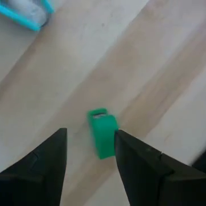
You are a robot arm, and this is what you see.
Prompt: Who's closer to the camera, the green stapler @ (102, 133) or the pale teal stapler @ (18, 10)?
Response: The pale teal stapler.

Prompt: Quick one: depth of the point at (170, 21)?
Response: About 14.9 cm.

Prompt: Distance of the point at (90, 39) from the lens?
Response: About 13.5 cm.

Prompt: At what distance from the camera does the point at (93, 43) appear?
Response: About 13.6 cm.

